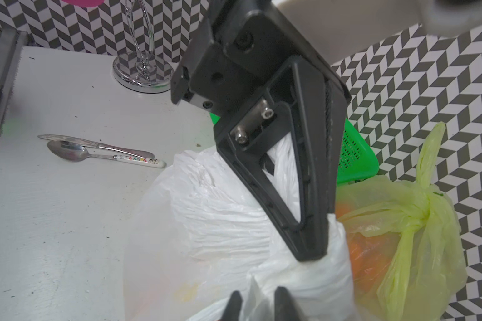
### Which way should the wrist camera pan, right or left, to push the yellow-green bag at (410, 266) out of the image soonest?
left

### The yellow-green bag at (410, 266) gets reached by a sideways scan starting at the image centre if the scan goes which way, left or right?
right

